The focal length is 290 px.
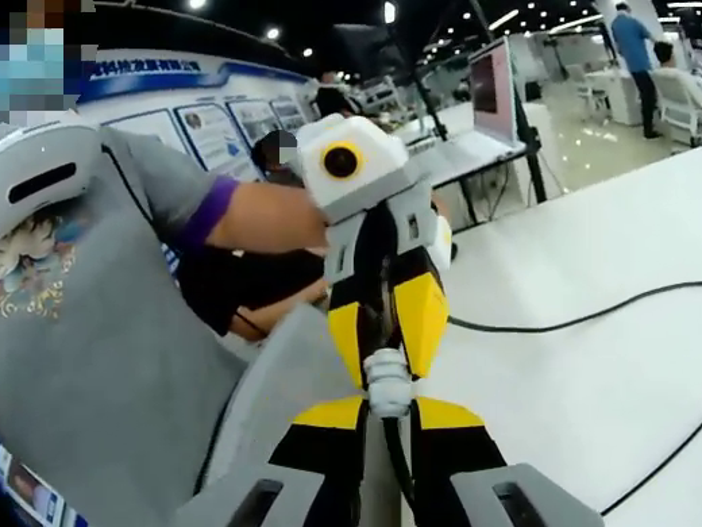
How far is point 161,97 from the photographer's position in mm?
1421

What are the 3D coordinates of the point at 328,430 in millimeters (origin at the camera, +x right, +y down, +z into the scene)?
(-8, 51, 78)

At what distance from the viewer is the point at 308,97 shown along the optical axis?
4.020 metres

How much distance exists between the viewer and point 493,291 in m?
0.427

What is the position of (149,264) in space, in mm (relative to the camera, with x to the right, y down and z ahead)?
(-216, 1, 250)

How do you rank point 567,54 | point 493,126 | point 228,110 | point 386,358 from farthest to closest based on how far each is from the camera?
point 567,54 > point 228,110 > point 493,126 > point 386,358

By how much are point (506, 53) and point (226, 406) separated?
2.387 ft

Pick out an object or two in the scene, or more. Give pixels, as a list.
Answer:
- white headset (30, 183)
- grey T-shirt (84, 329)

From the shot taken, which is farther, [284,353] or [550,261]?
[550,261]

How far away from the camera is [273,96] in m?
2.982

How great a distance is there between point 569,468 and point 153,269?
18.57 inches

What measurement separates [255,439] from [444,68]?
5.690 meters

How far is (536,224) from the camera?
1.648 feet

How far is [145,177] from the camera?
29.2cm

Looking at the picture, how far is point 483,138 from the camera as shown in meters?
0.648

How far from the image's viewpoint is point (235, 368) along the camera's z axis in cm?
33.2

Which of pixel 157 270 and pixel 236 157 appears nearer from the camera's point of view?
pixel 157 270

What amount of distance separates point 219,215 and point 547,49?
6.186 metres
